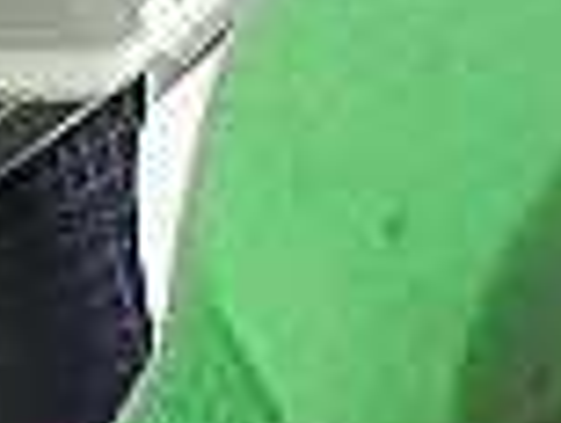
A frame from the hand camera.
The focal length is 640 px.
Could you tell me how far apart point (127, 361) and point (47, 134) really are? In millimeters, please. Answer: about 380mm
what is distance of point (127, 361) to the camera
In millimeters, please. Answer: about 902mm
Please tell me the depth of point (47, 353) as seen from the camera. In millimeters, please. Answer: about 1000mm
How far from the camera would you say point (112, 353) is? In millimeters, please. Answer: about 918mm
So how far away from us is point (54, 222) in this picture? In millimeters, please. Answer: about 991mm
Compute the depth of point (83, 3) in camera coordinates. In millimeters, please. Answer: about 247mm
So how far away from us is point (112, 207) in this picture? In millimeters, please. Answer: about 918mm
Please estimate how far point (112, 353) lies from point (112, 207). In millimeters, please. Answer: about 211mm
